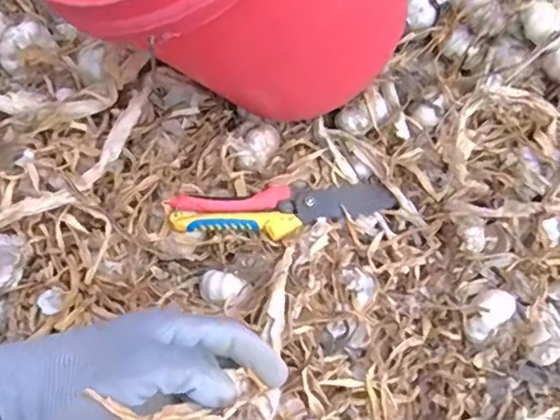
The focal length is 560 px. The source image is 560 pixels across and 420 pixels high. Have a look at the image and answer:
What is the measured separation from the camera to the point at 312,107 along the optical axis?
57.6 centimetres

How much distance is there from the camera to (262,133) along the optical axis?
1.757 feet

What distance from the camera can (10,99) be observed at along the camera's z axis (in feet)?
1.637

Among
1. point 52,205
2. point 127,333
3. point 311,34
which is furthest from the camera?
point 311,34

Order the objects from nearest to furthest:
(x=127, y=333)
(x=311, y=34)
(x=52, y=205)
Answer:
(x=127, y=333) < (x=52, y=205) < (x=311, y=34)

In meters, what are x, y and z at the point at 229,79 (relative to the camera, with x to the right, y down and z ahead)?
(-0.048, -0.123, 0.532)

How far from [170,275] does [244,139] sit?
14.3 centimetres

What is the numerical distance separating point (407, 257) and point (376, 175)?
0.281ft

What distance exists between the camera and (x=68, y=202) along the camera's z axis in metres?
0.463

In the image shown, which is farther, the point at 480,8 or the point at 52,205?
the point at 480,8

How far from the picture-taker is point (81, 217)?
1.690ft

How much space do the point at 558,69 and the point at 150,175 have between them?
403 mm

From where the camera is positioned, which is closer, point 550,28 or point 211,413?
point 211,413

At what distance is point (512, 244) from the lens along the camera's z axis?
1.831 ft

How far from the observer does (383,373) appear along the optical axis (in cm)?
54.0

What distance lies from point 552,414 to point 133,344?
0.438 metres

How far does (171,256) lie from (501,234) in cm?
32.1

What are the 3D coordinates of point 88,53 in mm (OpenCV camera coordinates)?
(-184, -150, 541)

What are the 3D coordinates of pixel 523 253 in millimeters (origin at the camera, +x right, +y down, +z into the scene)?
(239, 43, 553)

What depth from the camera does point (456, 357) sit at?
1.753 feet

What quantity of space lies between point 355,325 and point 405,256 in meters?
0.085

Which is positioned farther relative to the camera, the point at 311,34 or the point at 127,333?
the point at 311,34

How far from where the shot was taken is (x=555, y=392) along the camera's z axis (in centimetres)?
55.2
